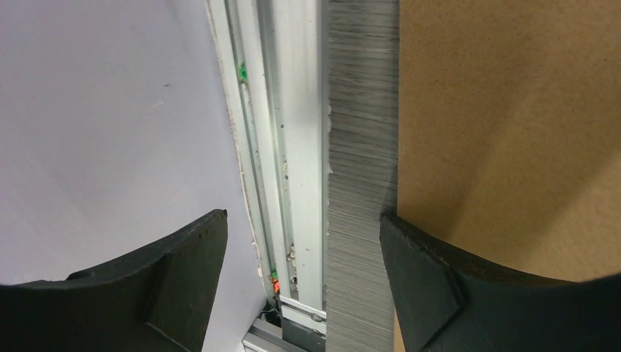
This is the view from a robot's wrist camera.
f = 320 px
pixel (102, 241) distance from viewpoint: 15.2 cm
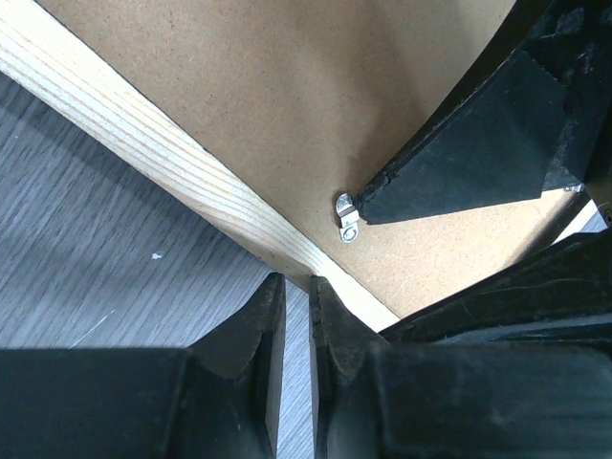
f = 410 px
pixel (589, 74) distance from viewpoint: 11.2 cm
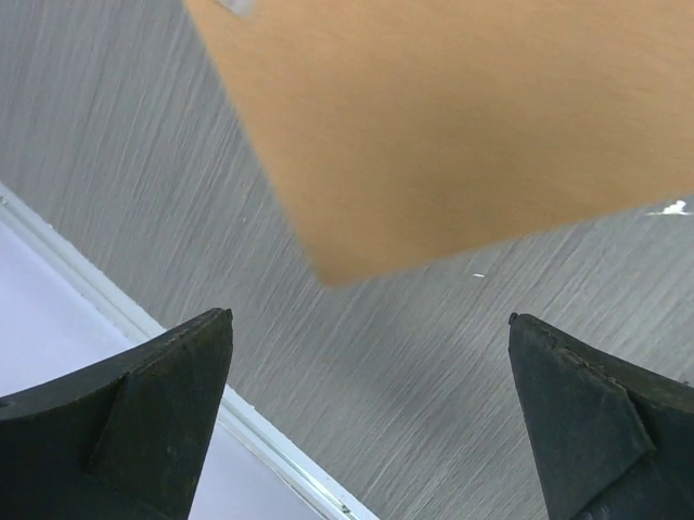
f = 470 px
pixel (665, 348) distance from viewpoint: 27.1 cm
